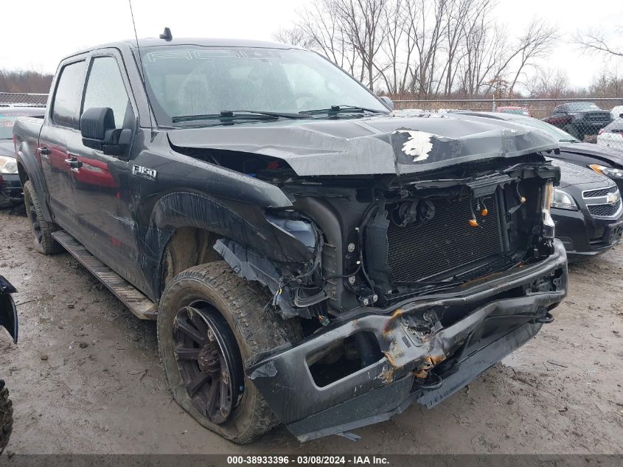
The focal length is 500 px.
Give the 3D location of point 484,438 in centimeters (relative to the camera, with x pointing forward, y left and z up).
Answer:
(269, -93, -110)

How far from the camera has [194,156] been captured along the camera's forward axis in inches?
101

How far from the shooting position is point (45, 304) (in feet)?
14.8

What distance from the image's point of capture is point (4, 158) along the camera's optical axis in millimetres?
7961

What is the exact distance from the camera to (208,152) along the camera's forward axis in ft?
8.24

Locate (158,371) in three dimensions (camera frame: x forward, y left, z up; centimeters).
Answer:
(337, 103, -93)

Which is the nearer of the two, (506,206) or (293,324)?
(293,324)

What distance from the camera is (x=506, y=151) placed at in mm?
2312

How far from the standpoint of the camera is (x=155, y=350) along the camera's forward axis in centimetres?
368

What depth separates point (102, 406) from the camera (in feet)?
9.76

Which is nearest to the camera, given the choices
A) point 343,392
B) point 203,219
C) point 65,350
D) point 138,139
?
point 343,392

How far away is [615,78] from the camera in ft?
87.8

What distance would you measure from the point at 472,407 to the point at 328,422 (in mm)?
1247

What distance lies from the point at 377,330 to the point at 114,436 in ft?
5.46

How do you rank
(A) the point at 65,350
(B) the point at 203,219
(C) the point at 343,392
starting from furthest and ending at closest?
1. (A) the point at 65,350
2. (B) the point at 203,219
3. (C) the point at 343,392

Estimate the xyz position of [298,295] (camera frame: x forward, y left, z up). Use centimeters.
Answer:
(208, 6, -26)

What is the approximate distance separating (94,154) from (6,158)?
5690 mm

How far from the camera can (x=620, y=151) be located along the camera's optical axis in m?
7.72

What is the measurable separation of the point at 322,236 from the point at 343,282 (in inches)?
8.3

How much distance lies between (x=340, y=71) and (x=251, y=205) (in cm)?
231

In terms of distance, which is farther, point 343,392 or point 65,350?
point 65,350

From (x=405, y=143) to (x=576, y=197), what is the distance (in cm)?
417
